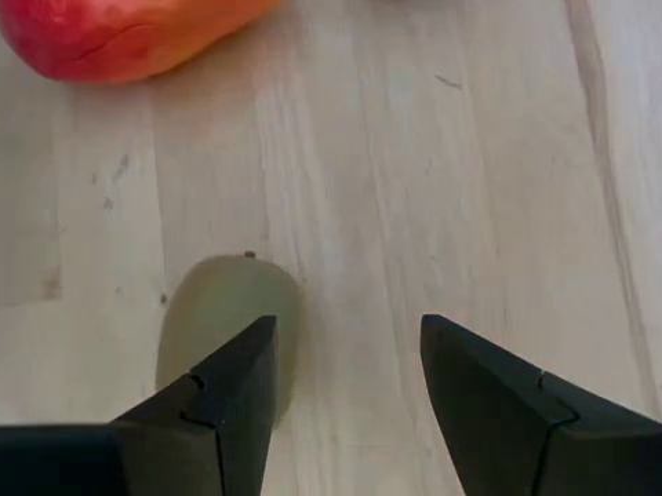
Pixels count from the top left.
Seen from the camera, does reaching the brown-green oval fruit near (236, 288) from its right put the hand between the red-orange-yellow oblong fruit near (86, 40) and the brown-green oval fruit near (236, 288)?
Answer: no
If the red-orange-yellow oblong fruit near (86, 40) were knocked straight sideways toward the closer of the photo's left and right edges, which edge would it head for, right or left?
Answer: left
